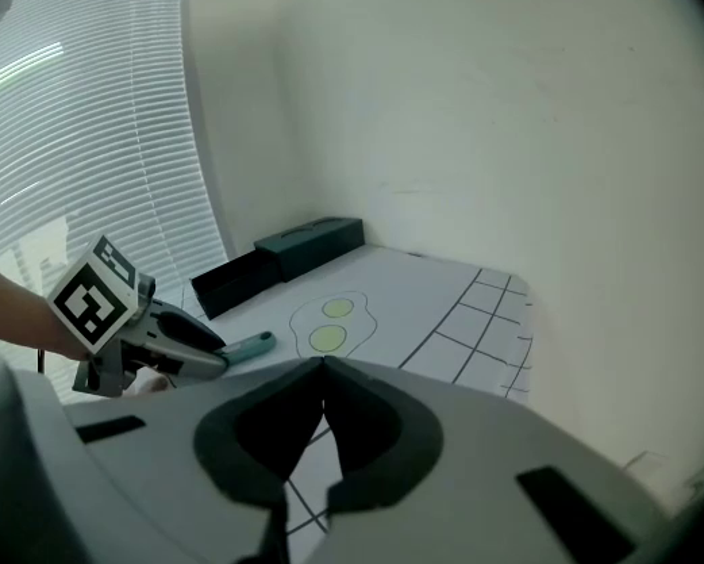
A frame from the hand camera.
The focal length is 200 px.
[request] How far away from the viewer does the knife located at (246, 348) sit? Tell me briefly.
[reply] The camera sees the knife located at (246, 348) at a depth of 22.5 cm.
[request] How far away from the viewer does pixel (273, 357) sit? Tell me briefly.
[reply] The camera sees pixel (273, 357) at a depth of 22.9 cm.
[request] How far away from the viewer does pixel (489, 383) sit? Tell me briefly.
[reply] The camera sees pixel (489, 383) at a depth of 16.4 cm.
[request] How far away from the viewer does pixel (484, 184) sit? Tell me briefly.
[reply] The camera sees pixel (484, 184) at a depth of 27.0 cm.
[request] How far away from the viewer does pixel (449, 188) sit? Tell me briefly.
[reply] The camera sees pixel (449, 188) at a depth of 31.3 cm.
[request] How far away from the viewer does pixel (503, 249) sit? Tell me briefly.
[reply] The camera sees pixel (503, 249) at a depth of 29.2 cm.
